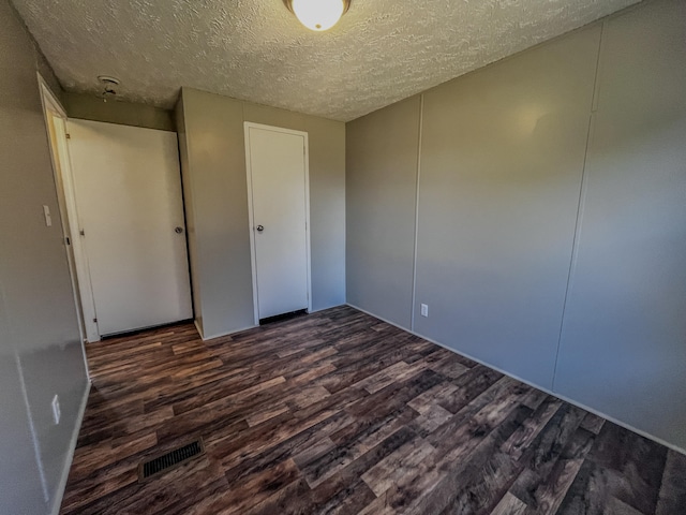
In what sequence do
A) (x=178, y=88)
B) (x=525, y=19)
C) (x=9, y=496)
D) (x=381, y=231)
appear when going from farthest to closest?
(x=381, y=231)
(x=178, y=88)
(x=525, y=19)
(x=9, y=496)

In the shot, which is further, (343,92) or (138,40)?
(343,92)

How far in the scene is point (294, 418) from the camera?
70.3 inches

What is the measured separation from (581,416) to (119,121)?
455 centimetres

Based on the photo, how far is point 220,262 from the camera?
9.27ft

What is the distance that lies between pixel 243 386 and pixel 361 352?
41.6 inches

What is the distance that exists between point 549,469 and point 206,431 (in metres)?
1.91

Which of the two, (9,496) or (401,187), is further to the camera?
(401,187)

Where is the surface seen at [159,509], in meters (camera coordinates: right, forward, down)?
(-0.82, 1.24, 1.13)

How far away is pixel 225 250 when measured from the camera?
284 cm

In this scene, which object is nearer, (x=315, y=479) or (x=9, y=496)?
(x=9, y=496)

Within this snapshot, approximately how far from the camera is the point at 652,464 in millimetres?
1462

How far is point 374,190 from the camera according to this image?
3221mm

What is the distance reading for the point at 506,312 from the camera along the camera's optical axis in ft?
7.23

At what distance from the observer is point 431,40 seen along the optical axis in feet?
5.80

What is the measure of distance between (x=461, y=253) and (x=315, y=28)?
6.36 ft

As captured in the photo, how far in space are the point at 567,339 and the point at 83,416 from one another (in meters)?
3.24

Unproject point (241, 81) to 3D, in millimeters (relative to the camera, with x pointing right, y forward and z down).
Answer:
(-850, 2328, -1479)

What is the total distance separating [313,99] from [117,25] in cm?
154

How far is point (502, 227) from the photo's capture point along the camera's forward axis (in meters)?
2.15

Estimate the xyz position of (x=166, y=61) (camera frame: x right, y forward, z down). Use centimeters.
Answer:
(-127, 199, -140)

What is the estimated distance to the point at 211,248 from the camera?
275cm

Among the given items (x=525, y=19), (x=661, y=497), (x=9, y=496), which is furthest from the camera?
(x=525, y=19)
